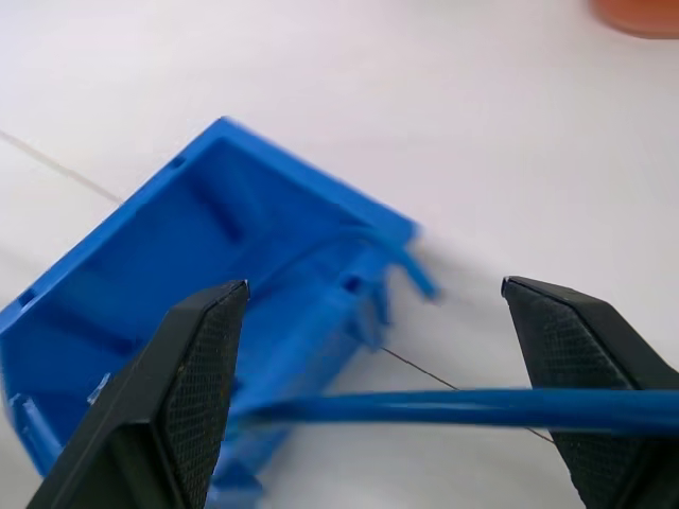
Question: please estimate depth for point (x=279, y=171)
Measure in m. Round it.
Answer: 0.17 metres

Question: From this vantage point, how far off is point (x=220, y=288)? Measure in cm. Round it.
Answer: 10 centimetres

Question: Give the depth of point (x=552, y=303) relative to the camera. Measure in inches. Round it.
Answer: 3 inches

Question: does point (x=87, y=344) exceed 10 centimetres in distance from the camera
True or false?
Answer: true

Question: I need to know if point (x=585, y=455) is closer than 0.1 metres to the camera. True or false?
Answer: true

